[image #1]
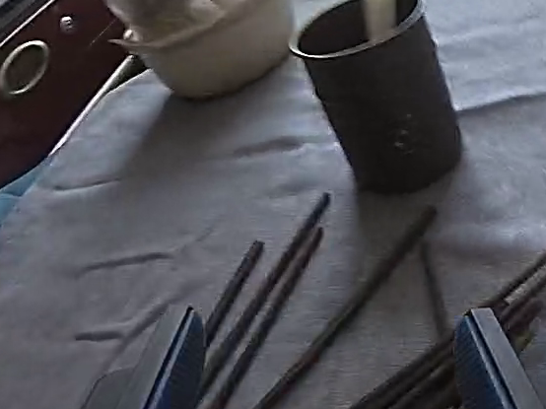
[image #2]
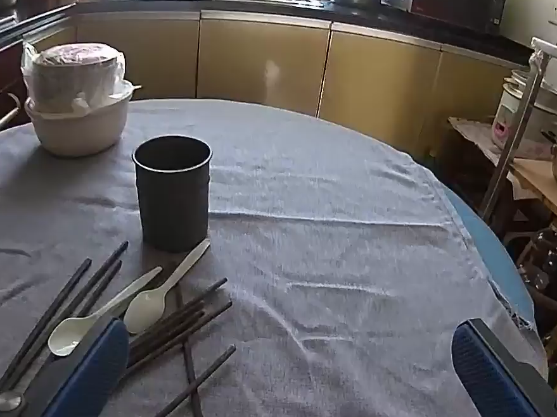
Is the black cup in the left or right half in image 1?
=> Right.
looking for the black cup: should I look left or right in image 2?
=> Left.
